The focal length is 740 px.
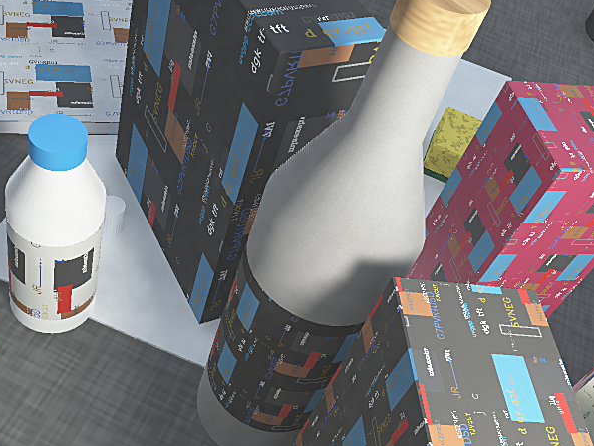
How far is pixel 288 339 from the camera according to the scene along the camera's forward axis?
0.351 metres

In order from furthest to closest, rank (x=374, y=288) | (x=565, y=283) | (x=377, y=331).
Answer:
(x=565, y=283), (x=374, y=288), (x=377, y=331)

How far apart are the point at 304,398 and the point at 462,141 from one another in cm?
33.9

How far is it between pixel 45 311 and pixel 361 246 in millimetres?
232

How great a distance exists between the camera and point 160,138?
0.486m

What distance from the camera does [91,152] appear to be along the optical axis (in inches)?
22.73

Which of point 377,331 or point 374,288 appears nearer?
point 377,331

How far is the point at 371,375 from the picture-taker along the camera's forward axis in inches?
11.77

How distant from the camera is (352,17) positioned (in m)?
0.371

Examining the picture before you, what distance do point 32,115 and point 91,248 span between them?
0.197 m

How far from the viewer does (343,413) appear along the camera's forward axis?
326mm

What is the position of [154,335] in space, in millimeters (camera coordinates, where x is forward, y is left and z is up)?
(484, 94, -75)

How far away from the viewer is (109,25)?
2.188 ft

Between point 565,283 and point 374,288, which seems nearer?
point 374,288

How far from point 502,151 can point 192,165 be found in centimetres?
18.4

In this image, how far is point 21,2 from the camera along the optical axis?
0.657 m

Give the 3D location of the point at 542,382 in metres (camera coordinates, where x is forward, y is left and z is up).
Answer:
(0.273, -0.088, -0.057)
